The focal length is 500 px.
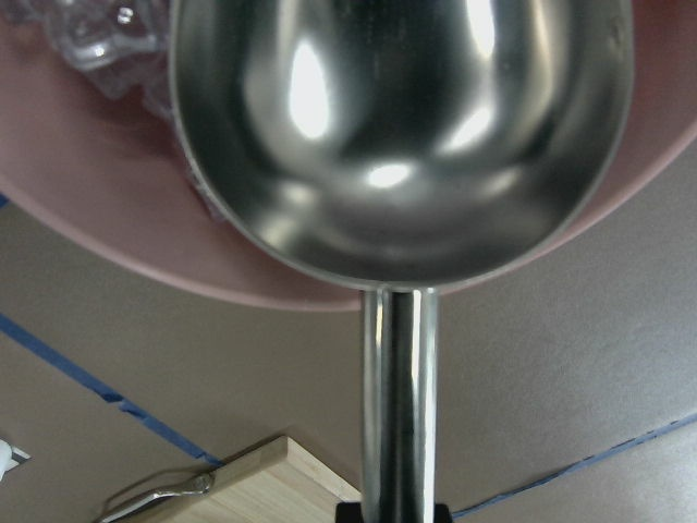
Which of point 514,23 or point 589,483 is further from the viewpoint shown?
point 589,483

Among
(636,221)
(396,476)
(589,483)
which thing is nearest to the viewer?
(396,476)

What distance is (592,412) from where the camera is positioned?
35.8cm

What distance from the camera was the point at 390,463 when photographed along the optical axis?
0.378 ft

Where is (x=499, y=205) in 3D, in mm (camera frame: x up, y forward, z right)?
(13, 123, 36)

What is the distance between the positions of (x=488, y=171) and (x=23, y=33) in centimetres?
12.5

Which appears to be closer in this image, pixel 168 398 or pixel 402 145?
pixel 402 145

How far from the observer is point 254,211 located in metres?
0.119

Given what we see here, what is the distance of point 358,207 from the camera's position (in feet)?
0.406

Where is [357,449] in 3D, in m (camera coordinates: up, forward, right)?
(-0.132, 0.352, 0.005)

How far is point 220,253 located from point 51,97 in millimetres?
61

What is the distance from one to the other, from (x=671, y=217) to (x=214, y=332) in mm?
251

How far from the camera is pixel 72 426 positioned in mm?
306

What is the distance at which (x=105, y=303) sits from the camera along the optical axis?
0.256m

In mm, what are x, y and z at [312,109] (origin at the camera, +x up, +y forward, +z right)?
(38, 126, -9)

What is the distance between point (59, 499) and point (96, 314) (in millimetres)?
178

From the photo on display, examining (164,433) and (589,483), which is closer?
(164,433)

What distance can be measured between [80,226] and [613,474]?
0.441 m

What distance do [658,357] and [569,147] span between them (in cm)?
27.2

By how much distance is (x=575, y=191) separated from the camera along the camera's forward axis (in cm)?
12.0

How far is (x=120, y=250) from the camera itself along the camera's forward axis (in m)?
0.131

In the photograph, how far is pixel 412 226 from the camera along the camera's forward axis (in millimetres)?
122

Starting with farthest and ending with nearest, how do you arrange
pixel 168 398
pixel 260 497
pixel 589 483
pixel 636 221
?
1. pixel 589 483
2. pixel 260 497
3. pixel 168 398
4. pixel 636 221
